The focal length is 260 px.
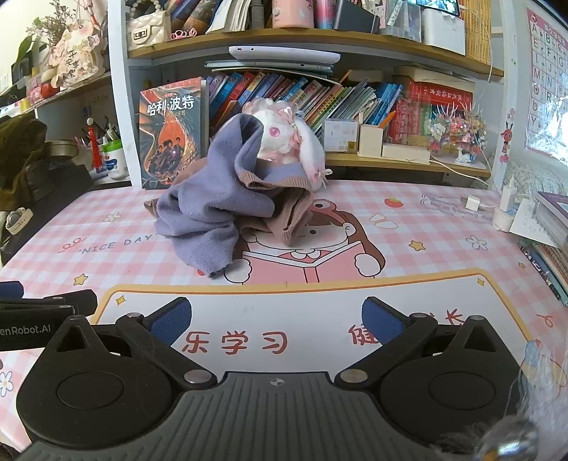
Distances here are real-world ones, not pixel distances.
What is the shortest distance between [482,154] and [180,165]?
0.757 m

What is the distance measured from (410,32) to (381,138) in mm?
266

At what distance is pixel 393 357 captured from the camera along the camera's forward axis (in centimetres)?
6.2

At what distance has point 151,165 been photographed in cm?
53.0

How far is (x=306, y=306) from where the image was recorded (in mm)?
267

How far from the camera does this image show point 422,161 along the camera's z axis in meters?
0.544

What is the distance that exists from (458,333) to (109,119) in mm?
980

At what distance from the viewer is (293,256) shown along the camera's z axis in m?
0.339

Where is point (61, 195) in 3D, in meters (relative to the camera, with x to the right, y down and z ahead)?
(-0.537, -0.104, 0.503)

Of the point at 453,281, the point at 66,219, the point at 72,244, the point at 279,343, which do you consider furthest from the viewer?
the point at 66,219

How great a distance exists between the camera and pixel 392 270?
0.306 m

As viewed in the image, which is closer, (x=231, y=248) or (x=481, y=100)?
(x=231, y=248)

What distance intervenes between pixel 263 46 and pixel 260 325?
0.463 metres

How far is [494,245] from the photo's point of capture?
0.332 metres

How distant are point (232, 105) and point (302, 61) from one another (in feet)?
0.616

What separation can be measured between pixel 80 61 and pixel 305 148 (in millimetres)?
591

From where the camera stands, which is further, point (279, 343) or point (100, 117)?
point (100, 117)

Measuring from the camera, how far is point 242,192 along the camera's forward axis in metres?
0.306

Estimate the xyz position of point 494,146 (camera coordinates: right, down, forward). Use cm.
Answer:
(58.8, -24.2, 49.4)

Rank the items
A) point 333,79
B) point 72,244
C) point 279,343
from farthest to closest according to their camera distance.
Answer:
1. point 333,79
2. point 72,244
3. point 279,343

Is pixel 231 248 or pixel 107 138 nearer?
pixel 231 248

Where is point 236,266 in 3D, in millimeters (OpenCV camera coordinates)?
(-47, 37, 325)

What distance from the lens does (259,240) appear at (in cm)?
37.0
